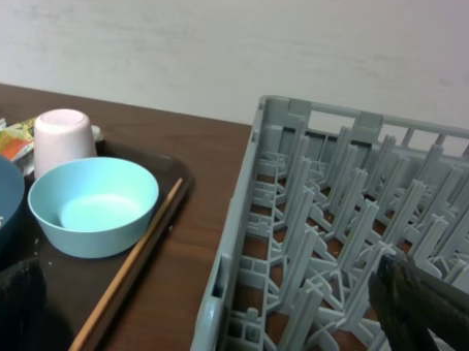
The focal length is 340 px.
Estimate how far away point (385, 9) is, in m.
0.49
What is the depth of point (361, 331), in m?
0.25
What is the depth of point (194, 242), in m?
0.34
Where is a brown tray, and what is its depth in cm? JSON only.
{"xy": [77, 278], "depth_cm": 28.3}
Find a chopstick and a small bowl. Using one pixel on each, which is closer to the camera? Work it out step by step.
Chopstick: at (94, 319), depth ≈ 24.8 cm
Small bowl: at (94, 195), depth ≈ 37.3 cm
Compare the depths: 24.8 < 37.3
Closer to the camera: chopstick
